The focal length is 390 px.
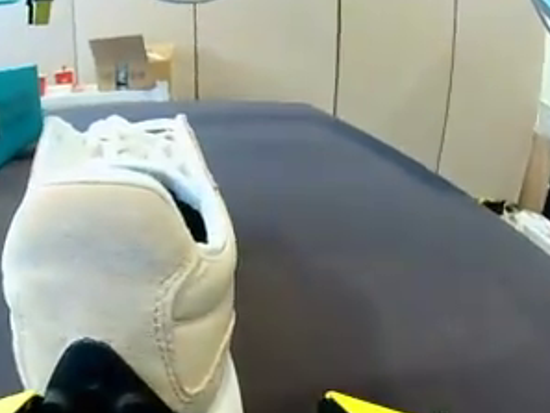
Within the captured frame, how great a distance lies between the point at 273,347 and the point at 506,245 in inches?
11.86

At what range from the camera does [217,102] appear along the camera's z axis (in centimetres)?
99.5

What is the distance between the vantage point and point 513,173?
2578 millimetres

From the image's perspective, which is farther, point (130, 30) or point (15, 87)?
point (130, 30)

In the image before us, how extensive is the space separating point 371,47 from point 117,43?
1.427 meters

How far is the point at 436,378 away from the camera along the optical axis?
0.631 feet

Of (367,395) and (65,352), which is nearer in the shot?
(65,352)

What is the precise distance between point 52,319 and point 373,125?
2444 mm

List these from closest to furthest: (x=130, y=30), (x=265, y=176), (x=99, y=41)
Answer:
(x=265, y=176) < (x=99, y=41) < (x=130, y=30)

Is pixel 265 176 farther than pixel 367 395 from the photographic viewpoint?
Yes

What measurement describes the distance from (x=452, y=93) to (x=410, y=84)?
0.330 meters

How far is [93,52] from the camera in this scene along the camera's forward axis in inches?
62.42

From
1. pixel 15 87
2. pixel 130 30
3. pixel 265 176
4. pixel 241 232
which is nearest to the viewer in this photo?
pixel 241 232

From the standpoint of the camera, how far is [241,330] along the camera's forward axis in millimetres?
215

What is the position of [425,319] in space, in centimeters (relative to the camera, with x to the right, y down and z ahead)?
(10.4, 7.1, 24.3)

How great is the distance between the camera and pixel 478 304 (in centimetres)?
26.4

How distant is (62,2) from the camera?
77.12 inches

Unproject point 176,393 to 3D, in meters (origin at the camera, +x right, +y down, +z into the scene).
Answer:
(-0.027, 0.054, 0.102)

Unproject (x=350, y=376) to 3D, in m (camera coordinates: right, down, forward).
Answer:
(0.043, 0.087, 0.190)

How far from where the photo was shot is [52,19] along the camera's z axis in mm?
1992

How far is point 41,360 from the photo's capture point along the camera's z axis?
0.091m

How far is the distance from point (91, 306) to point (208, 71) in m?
2.267
